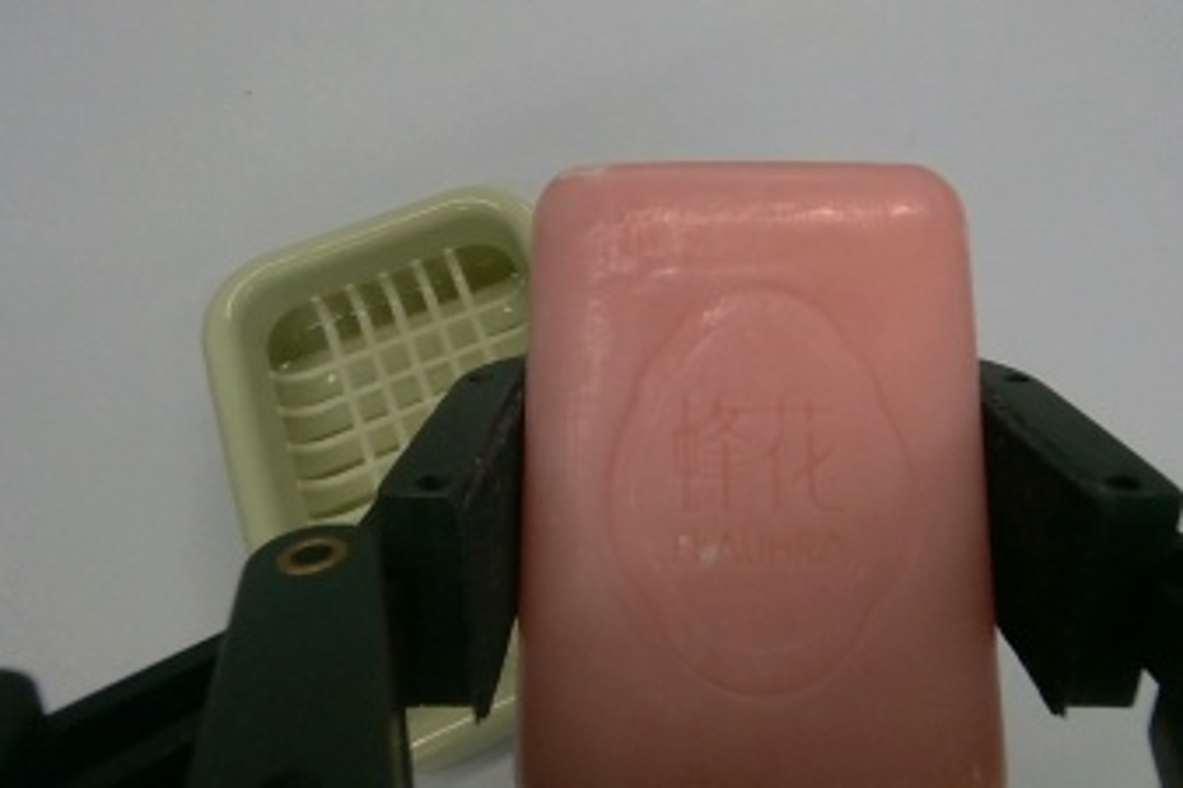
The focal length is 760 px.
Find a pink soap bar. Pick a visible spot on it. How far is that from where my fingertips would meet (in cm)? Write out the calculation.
Where the fingertips would meet: pixel (723, 418), depth ≈ 11.4 cm
Pink soap bar: pixel (757, 583), depth ≈ 7.7 cm
Ahead = object depth - fingertip depth = 7.7 - 11.4 = -3.7 cm
Right of the fingertips ≈ 0.1 cm
Down from the fingertips ≈ 1.4 cm
Straight-line distance = sqrt(ahead^2 + right^2 + down^2) = sqrt((-3.7)^2 + 0.1^2 + 1.4^2) = 4.0 cm
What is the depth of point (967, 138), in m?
0.242
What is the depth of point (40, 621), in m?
0.183
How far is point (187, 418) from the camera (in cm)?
20.4
